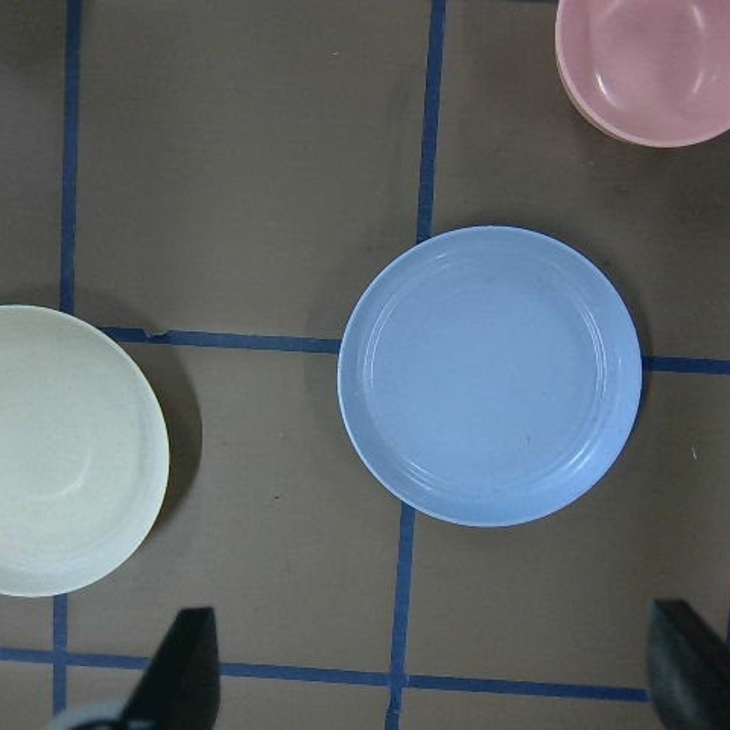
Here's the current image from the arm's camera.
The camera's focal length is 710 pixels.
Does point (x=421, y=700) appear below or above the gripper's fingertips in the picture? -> below
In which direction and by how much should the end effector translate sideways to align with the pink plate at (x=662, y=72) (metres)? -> right 0.176 m
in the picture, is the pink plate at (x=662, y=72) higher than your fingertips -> yes
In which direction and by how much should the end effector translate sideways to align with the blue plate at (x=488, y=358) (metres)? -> right 0.065 m
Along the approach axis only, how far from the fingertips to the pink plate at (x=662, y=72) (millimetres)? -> approximately 331 mm
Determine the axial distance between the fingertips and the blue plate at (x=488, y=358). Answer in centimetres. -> approximately 33.2 cm
